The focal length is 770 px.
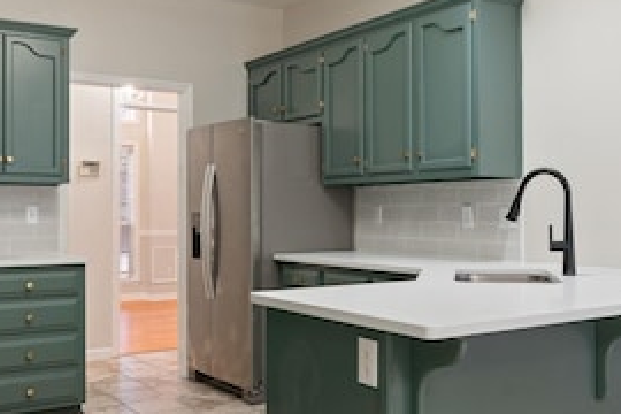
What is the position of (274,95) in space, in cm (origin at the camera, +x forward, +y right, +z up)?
(532, -24, 77)

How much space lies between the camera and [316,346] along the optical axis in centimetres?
218

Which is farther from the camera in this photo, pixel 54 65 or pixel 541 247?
pixel 54 65

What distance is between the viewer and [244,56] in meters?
5.77

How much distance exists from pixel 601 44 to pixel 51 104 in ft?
10.0

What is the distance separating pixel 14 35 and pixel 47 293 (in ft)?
4.89

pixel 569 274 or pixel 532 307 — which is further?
pixel 569 274

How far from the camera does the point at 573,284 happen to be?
104 inches

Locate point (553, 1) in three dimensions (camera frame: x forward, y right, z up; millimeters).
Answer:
(3708, 1179, 998)

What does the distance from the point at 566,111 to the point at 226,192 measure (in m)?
2.10

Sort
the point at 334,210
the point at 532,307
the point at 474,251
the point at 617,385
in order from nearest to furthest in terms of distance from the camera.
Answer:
the point at 532,307, the point at 617,385, the point at 474,251, the point at 334,210

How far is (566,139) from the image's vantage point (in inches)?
143

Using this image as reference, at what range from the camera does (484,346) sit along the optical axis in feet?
6.95

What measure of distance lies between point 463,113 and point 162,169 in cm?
636

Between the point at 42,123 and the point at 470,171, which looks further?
the point at 42,123

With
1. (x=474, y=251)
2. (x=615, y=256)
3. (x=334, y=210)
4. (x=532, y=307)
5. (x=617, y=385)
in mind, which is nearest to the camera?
(x=532, y=307)

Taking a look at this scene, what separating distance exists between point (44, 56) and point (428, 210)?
244cm

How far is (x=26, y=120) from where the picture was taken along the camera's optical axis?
4.49 m

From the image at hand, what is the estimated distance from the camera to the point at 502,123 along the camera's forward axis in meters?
3.82

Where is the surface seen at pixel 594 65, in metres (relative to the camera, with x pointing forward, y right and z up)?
(3.50, 1.30, 0.65)

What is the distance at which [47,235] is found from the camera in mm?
4891

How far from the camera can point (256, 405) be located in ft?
14.7

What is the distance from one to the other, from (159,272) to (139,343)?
3036 mm
